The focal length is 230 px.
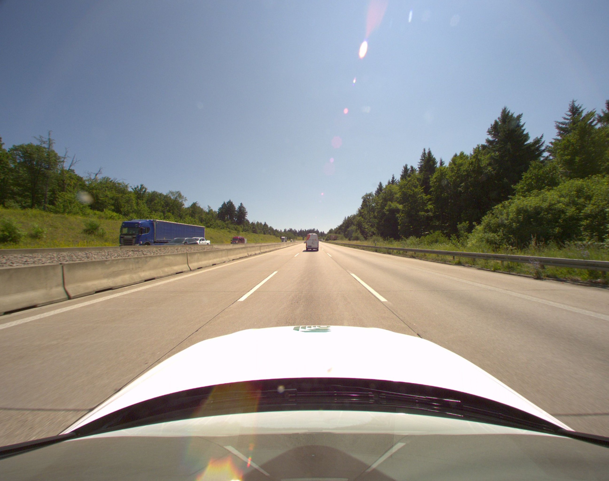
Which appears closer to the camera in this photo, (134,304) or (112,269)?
(134,304)

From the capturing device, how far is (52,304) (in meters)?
5.79

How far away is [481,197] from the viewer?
4746cm

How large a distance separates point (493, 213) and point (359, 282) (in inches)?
635

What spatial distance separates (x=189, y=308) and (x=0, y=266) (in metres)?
5.69

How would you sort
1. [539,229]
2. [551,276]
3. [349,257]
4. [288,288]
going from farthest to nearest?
[349,257] → [539,229] → [551,276] → [288,288]

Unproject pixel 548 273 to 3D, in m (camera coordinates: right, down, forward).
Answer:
(9.23, 1.30, 8.79)

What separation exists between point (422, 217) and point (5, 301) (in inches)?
2256

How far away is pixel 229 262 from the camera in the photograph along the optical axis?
17.0m

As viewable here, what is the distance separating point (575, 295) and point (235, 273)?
11.7 m

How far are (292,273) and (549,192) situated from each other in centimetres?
1809

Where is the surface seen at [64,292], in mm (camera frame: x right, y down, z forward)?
(-6775, 1462, 6312)

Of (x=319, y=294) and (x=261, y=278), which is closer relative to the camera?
(x=319, y=294)

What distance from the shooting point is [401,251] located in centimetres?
2461

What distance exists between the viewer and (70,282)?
21.4ft

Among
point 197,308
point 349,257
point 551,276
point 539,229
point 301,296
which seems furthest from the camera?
point 349,257

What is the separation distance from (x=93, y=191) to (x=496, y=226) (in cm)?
8409

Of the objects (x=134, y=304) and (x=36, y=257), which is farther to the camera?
(x=36, y=257)

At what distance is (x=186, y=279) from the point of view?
938 cm

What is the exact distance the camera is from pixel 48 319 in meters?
4.57

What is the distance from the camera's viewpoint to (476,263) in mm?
13018

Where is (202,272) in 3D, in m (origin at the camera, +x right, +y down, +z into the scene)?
(-5.34, 1.65, 11.48)

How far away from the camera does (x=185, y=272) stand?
1161 cm
